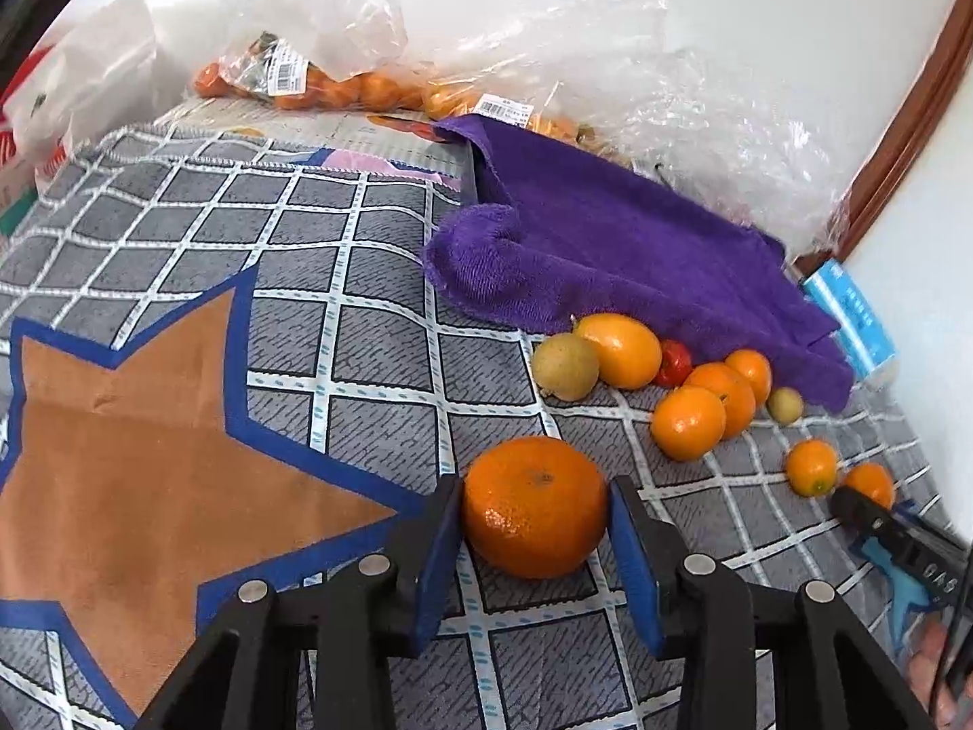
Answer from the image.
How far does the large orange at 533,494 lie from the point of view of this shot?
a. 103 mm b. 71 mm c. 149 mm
a
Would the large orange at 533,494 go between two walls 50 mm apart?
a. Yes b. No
a
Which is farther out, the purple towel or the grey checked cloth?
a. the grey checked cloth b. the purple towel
b
